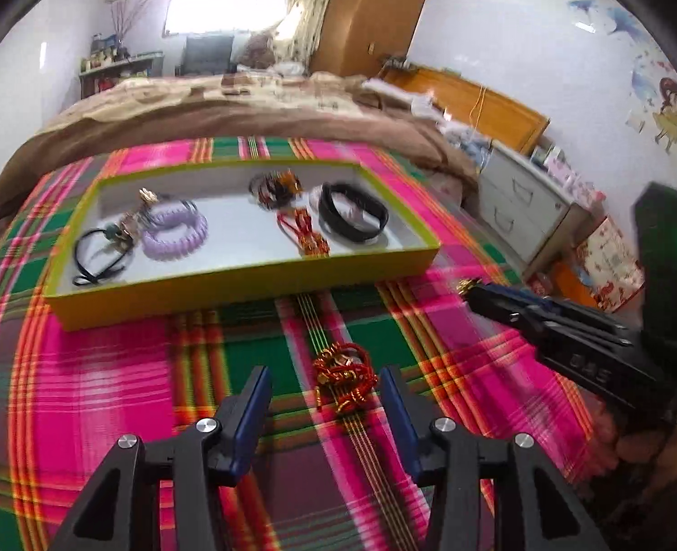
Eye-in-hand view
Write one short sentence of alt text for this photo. A bedroom scene with a shallow box of bracelets and hair ties on a bright plaid cloth, seen from a robot gripper's camera.
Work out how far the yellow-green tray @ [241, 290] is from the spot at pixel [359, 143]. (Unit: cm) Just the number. 71.8
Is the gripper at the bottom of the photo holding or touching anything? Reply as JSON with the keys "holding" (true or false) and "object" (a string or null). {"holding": false, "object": null}
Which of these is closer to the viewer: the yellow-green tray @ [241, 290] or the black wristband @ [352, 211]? yellow-green tray
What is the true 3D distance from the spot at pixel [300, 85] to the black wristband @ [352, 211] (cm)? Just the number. 126.4
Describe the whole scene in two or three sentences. A table covered with a pink, green and orange plaid cloth holds a shallow yellow-green box with a white inside, containing several bands and hair ties. Black gripper fingers reach in from the bottom edge, and more black robotic equipment is visible at the right. Behind the table is a bedroom with a brown-covered bed, a wooden headboard, a pale drawer cabinet and a bright window.
